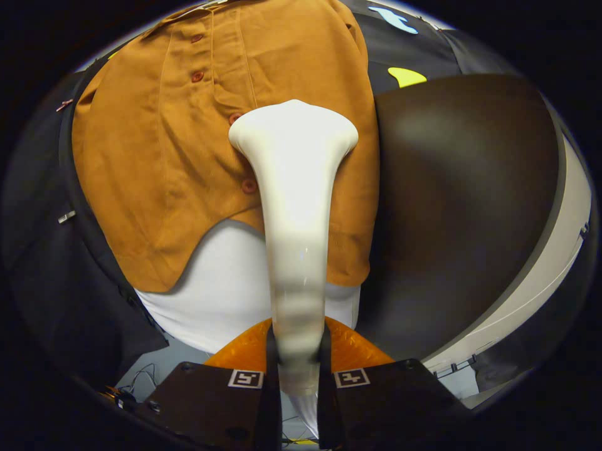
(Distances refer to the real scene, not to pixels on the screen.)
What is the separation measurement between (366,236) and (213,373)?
0.18 m

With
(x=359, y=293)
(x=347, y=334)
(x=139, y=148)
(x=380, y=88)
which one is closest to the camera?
(x=347, y=334)

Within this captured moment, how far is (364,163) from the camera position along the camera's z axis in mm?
168

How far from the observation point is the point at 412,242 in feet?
0.44

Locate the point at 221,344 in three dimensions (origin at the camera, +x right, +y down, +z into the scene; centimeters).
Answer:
(-12.1, 20.6, 24.5)

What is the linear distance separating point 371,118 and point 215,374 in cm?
22.5

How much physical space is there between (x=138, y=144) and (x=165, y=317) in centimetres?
28.2

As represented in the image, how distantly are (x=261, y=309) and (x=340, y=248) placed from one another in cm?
12.8

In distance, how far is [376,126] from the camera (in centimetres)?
15.3

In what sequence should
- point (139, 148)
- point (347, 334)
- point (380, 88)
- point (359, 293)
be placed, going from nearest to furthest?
point (347, 334), point (380, 88), point (139, 148), point (359, 293)

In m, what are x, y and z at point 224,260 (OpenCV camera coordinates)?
(-0.081, 0.043, 0.205)

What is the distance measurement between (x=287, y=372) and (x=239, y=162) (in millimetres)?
189

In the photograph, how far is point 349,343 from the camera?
0.315 feet

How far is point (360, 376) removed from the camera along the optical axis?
0.06 metres

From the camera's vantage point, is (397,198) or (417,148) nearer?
(417,148)

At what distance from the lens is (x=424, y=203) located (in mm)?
112

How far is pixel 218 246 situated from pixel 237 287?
58 mm

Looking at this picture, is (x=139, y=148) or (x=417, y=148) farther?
(x=139, y=148)

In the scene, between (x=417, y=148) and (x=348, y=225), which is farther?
(x=348, y=225)

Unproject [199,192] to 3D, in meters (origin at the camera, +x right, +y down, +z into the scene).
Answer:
(-0.099, -0.038, 0.182)

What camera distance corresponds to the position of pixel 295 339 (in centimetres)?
10.2

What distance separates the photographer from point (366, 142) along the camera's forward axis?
0.16 metres

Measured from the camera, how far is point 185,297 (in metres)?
0.22
